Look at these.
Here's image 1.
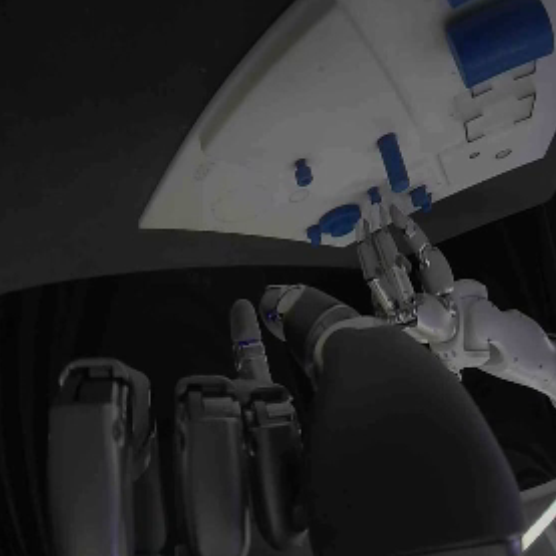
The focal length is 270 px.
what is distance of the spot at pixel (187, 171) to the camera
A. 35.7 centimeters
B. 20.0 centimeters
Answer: B
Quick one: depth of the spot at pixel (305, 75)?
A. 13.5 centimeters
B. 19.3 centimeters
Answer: A
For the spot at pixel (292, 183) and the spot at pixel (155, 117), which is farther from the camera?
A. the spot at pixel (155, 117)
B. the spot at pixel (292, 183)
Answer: B
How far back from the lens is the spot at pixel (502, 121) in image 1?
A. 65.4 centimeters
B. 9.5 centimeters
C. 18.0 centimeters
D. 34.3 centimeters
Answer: C
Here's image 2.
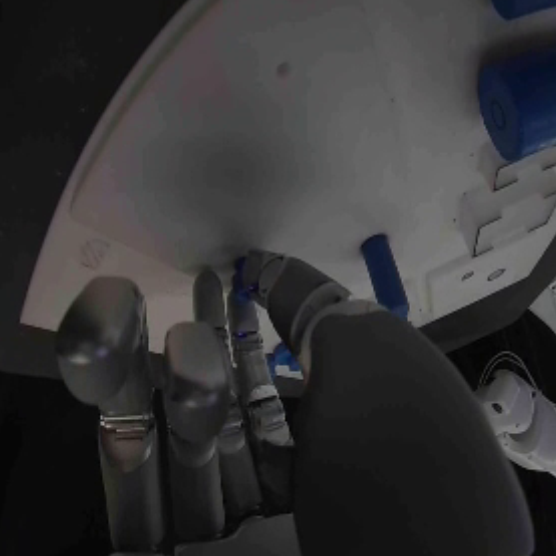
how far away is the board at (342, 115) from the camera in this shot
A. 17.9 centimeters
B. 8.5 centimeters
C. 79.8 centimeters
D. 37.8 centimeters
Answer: B
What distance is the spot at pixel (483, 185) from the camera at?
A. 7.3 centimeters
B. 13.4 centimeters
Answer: B
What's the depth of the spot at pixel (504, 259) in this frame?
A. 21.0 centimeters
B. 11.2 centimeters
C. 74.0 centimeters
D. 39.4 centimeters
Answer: A
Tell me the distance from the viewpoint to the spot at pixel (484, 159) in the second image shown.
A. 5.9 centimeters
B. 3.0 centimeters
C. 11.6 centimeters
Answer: C
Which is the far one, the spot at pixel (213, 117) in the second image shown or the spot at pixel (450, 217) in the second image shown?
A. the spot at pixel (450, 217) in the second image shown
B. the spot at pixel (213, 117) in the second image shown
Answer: A
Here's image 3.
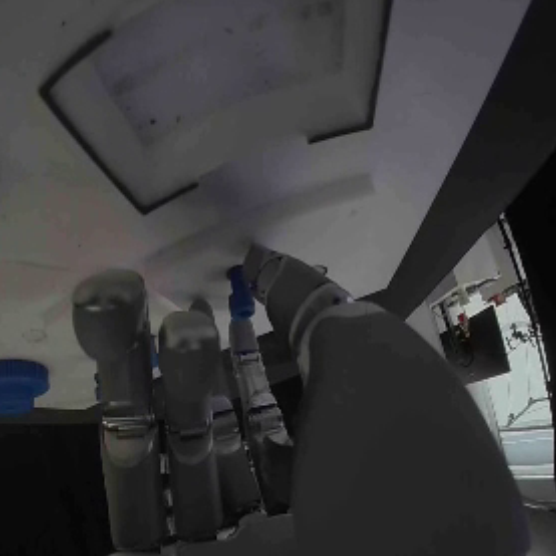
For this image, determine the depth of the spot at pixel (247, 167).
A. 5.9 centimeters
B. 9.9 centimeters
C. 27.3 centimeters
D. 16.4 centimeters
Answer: B
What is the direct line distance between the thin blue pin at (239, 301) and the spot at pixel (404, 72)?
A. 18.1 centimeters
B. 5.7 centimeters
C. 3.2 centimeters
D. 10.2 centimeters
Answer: D
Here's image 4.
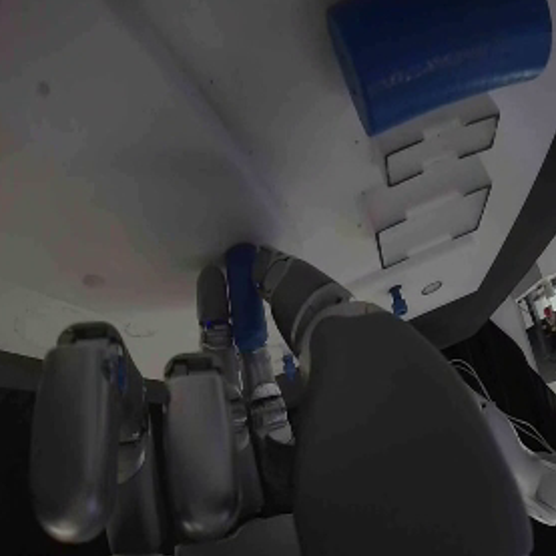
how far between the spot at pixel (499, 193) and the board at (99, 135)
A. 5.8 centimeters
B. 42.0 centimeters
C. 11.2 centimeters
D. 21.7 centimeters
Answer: D
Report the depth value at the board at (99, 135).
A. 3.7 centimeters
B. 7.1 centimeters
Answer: B
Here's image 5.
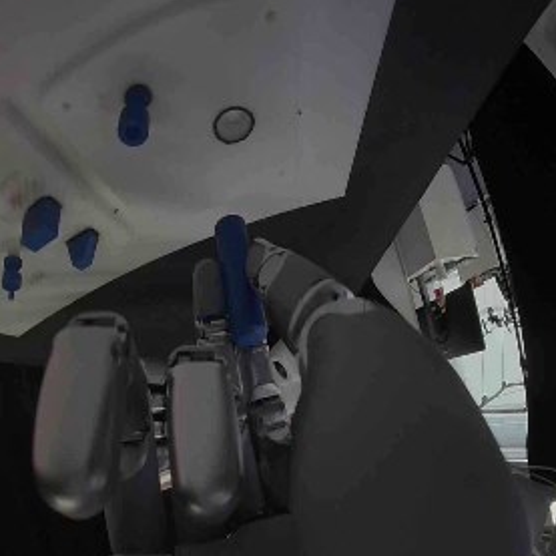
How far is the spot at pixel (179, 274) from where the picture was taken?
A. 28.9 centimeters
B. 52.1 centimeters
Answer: A
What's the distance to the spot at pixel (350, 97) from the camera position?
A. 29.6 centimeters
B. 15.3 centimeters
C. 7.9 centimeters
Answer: B
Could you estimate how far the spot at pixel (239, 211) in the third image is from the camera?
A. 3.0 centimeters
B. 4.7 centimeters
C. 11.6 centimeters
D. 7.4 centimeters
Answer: C
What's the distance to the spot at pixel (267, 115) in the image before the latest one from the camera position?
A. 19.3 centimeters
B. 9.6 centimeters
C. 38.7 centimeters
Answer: B
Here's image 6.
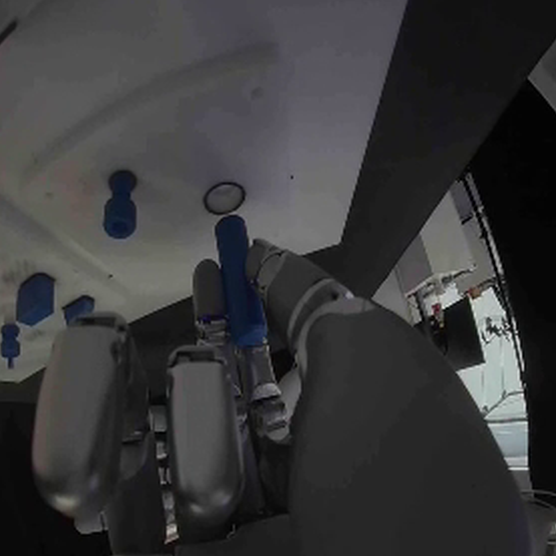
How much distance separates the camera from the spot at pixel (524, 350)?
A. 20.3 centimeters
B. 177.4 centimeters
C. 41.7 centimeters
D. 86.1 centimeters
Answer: D
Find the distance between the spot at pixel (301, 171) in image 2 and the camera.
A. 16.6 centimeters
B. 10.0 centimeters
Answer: B
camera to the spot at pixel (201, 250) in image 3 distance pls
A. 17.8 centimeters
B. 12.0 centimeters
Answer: B
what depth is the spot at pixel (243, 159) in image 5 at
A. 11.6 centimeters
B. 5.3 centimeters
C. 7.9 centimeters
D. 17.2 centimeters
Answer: D
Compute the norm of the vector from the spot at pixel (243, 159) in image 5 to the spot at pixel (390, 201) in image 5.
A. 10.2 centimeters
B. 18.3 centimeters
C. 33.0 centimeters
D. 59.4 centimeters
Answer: B
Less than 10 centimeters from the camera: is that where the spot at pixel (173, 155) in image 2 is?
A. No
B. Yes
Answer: B
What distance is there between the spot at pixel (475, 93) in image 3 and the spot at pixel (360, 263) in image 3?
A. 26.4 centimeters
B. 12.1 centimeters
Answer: B
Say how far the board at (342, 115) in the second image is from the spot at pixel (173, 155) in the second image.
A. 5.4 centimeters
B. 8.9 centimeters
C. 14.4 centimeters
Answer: A
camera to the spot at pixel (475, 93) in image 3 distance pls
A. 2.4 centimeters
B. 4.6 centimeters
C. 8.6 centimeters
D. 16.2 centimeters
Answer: C
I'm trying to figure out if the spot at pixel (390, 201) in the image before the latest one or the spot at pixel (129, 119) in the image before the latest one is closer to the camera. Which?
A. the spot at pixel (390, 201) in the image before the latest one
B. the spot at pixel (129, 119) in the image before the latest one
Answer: B
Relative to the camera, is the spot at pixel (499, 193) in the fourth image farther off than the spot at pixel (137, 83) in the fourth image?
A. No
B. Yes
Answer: B
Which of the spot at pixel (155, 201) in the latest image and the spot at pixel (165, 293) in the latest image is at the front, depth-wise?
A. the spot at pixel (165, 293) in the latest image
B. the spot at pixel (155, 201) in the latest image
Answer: B
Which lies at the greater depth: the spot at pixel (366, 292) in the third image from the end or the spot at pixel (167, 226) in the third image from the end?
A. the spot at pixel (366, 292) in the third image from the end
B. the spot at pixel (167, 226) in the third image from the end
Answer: A
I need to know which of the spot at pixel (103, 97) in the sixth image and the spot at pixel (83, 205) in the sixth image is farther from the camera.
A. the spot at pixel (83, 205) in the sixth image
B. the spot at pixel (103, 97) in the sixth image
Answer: A
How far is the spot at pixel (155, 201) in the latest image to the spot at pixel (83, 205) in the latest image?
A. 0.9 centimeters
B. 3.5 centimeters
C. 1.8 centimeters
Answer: B
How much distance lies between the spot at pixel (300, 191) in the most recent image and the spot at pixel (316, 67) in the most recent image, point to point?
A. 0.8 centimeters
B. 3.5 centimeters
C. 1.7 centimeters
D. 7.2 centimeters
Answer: D
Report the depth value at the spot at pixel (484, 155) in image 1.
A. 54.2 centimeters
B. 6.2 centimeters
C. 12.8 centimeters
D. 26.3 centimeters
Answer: D
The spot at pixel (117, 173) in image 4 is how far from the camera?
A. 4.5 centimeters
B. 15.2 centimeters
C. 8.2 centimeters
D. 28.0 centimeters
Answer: C
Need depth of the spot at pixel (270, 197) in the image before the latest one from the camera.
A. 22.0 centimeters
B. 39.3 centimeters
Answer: A
